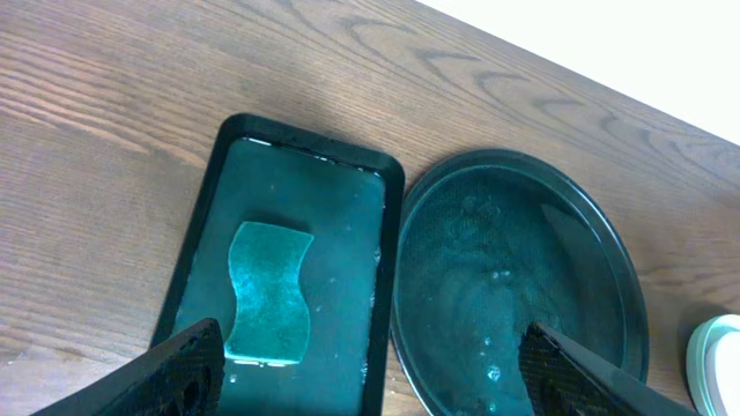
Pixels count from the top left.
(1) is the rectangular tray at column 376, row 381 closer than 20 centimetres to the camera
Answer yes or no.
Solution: no
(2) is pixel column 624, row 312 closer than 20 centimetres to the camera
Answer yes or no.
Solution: no
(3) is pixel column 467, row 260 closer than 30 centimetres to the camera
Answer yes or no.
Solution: no
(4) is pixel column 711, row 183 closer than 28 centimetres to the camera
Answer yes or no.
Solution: no
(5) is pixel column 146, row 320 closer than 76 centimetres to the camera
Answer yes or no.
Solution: yes
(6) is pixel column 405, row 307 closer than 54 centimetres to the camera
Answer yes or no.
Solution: yes
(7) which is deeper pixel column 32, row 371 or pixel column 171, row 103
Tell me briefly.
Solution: The more distant is pixel column 171, row 103.
